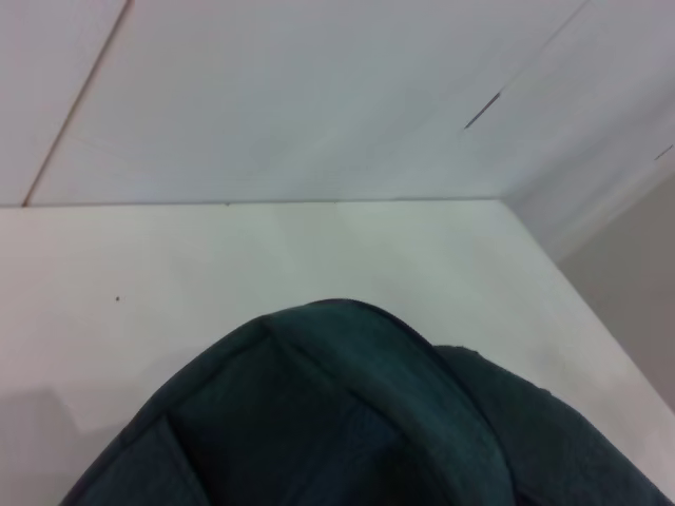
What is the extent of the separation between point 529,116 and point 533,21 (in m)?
0.175

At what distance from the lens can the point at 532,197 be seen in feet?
3.064

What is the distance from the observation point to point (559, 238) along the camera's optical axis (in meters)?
1.309

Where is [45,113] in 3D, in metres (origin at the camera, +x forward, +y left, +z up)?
(0.317, 0.139, 0.070)

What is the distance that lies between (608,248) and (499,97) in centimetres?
105.4

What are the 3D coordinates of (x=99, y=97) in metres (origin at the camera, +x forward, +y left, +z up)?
(0.328, 0.117, 0.080)

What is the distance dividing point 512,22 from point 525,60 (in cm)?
7.2

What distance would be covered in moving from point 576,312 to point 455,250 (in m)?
0.199

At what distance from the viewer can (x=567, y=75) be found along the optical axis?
618 mm

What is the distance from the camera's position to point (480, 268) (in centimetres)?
68.8

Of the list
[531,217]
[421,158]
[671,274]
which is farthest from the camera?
[671,274]

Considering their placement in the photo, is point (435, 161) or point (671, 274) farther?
point (671, 274)

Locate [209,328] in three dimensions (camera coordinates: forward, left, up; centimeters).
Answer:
(39.7, 7.5, -4.5)

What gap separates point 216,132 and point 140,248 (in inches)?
3.42

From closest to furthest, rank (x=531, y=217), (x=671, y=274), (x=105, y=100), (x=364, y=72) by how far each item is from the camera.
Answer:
1. (x=105, y=100)
2. (x=364, y=72)
3. (x=531, y=217)
4. (x=671, y=274)

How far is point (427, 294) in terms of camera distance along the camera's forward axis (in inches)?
23.16

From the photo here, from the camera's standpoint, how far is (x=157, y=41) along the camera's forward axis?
31.6 centimetres

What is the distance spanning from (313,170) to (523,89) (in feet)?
0.728

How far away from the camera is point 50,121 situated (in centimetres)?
32.4

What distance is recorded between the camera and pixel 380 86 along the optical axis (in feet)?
1.499

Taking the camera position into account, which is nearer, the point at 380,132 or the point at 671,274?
the point at 380,132

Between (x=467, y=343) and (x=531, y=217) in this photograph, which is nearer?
(x=467, y=343)

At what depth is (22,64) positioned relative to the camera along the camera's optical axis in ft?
0.939
